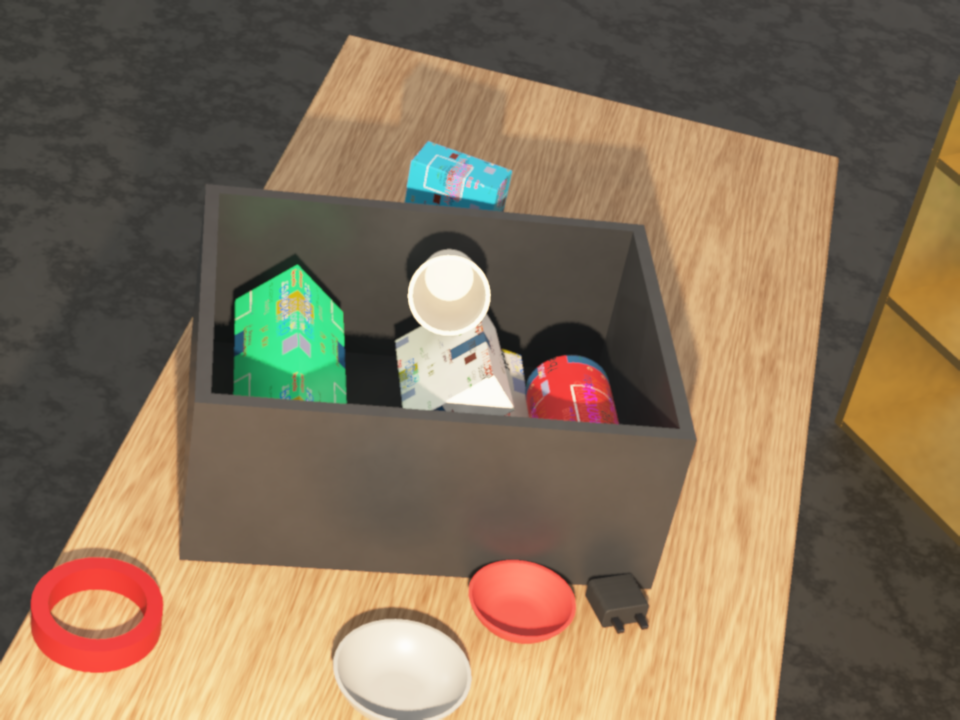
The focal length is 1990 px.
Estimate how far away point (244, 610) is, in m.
1.604
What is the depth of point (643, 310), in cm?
175.6
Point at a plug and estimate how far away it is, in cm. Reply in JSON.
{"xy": [617, 602], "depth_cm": 165.1}
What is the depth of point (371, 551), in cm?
164.6
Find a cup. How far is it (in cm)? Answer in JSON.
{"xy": [449, 293], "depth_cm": 178.8}
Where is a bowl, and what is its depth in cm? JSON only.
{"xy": [521, 601], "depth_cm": 165.8}
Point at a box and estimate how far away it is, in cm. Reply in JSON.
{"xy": [454, 371], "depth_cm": 165.3}
